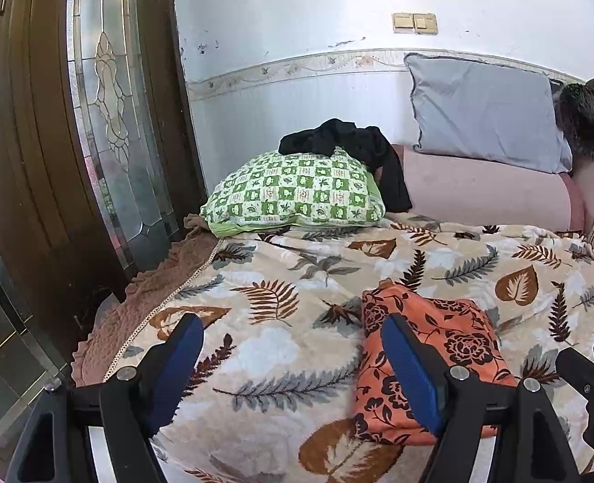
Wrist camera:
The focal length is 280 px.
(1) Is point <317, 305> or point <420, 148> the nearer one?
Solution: point <317, 305>
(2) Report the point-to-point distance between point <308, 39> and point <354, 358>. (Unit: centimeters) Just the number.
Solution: 110.8
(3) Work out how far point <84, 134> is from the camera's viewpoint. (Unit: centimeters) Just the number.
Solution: 73.6
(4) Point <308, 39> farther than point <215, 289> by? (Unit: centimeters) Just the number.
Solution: 29.5
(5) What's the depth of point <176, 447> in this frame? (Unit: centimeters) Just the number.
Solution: 29.0
